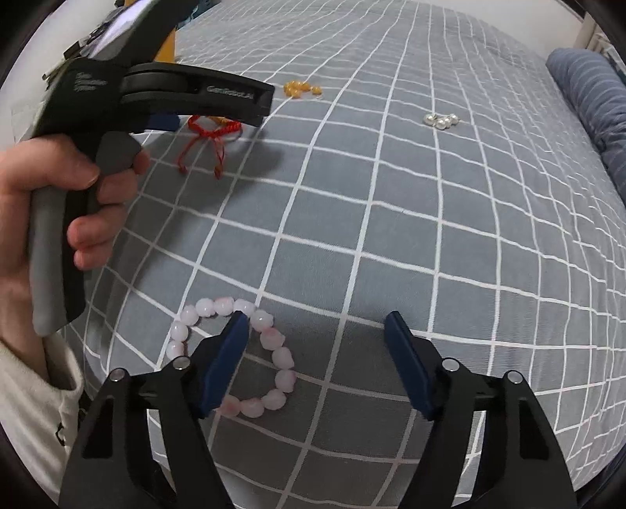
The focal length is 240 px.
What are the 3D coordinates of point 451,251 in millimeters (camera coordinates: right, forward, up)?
(83, 135, 2)

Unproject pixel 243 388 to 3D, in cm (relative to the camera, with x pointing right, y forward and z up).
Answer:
(-4.0, 10.9, -7.1)

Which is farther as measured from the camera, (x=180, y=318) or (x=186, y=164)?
(x=186, y=164)

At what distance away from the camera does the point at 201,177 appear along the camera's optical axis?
0.17 meters

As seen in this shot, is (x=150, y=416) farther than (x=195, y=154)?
No

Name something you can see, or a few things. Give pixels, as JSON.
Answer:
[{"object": "pink bead bracelet", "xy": [272, 338]}]

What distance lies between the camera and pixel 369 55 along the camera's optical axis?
27.5 cm

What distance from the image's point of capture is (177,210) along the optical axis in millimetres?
159

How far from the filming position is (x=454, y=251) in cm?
13.5

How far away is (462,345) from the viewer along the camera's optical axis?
0.11m

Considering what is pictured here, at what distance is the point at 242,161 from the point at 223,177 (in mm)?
19

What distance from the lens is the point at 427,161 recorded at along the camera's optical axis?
164 mm

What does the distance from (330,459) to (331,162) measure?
18.5 cm

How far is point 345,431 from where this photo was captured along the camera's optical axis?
9.8cm

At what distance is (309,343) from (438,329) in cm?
7.2

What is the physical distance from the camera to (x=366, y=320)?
0.12m

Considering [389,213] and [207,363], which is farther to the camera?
[389,213]

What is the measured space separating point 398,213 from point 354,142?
0.227 feet
